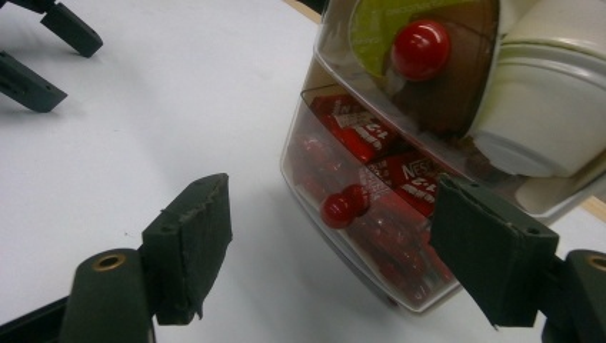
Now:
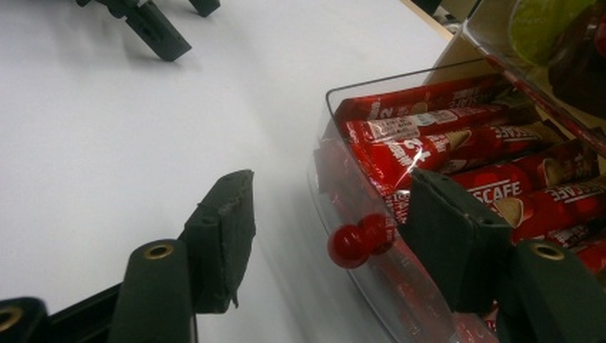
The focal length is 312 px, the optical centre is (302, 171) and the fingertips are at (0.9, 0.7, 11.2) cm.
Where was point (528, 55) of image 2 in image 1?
[375, 69]
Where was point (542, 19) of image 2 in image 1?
[375, 39]
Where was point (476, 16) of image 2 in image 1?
[325, 40]
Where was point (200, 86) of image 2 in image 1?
[86, 133]
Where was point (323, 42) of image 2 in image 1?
[225, 67]
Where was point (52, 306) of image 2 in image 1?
out of view
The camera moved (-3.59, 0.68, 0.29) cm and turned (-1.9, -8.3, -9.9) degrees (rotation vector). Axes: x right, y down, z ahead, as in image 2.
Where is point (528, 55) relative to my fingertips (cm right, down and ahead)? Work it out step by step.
In image 1: (375, 69)
Lens distortion: small
With the camera's turn undone = (375, 69) rotated by (1.9, 8.3, 9.9) degrees = (444, 71)
Shift in x = 444 - 528 = -84 px
Pixels from centre = 444 - 302 = 142 px
Depth = (focal length * move right - pixels from centre * move ahead) / shift = (312 * (-3.59) - 142 * 0.29) / (-84) = (-1120.08 - 41.18) / (-84) = -1161.26 / (-84) = 13.8 cm
Right of the camera = (x - centre x) * depth / focal length = (528 - 302) * 13.8 / 312 = 10.0 cm
Down from the camera = (y - centre y) * depth / focal length = (55 - 171) * 13.8 / 312 = -5.1 cm
From the fingertips = (right, down, depth) - fingertips = (10.0, -5.1, 13.8) - (0.9, 0.7, 11.2) = (9.1, -5.8, 2.6) cm
Would the fingertips close on that exact spot? no
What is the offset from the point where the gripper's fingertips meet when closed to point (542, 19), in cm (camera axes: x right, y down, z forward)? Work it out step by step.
In image 1: (375, 39)
Lens distortion: small
With the camera's turn undone = (375, 39) rotated by (1.9, 8.3, 9.9) degrees = (451, 39)
Shift in x = 451 - 542 = -91 px
Pixels from centre = 451 - 302 = 149 px
Depth = (focal length * move right - pixels from centre * move ahead) / shift = (312 * (-3.59) - 149 * 0.29) / (-91) = (-1120.08 - 43.21) / (-91) = -1163.29 / (-91) = 12.8 cm
Right of the camera ≈ 10.0 cm
Down from the camera ≈ -6.3 cm
From the fingertips = (right, down, depth) - fingertips = (10.0, -6.3, 12.8) - (0.9, 0.7, 11.2) = (9.1, -7.0, 1.6) cm
Would the fingertips close on that exact spot? no
